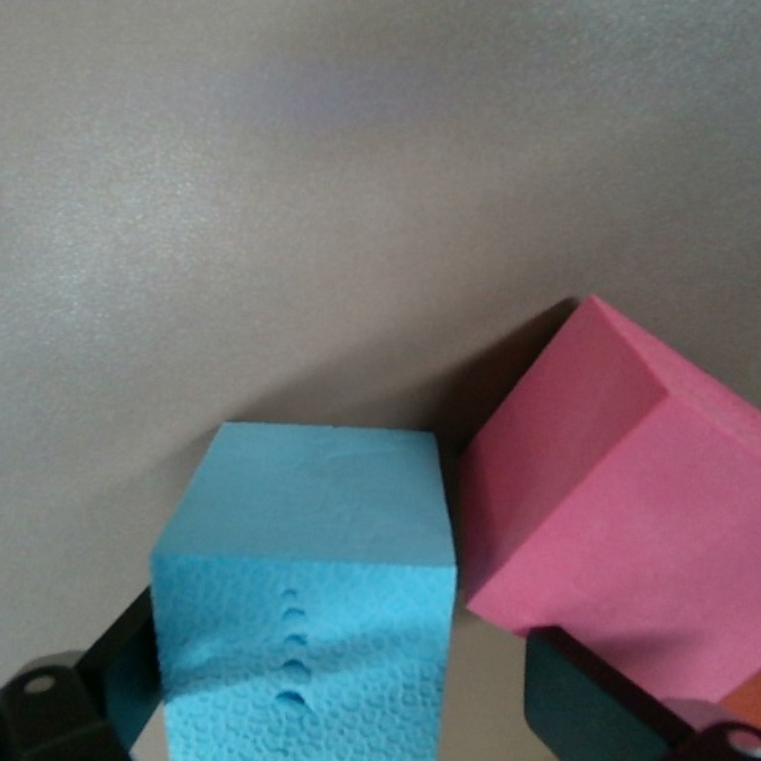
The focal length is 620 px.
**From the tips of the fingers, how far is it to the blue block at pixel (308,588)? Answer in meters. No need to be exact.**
Approximately 0.05 meters

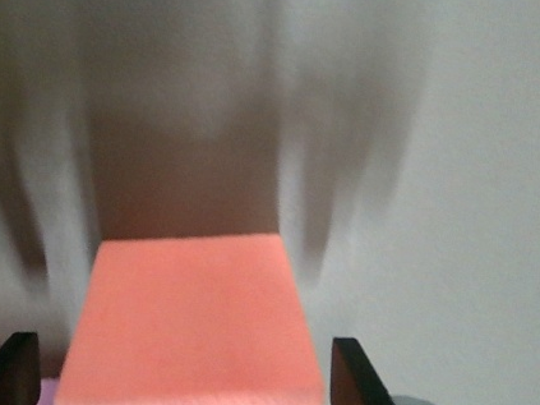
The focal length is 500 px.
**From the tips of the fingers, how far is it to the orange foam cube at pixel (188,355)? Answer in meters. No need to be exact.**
Approximately 0.05 meters

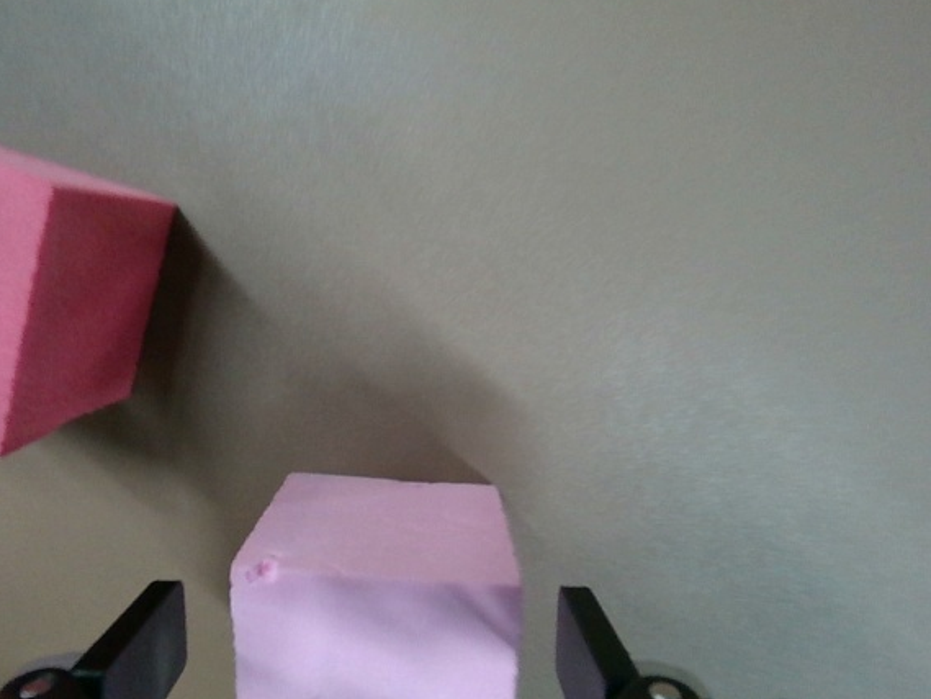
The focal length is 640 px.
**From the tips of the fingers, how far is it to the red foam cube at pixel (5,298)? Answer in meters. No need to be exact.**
Approximately 0.11 meters

